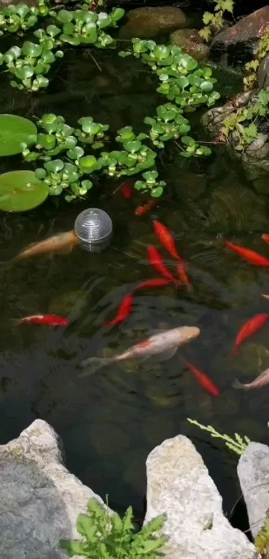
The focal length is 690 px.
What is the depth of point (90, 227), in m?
5.13
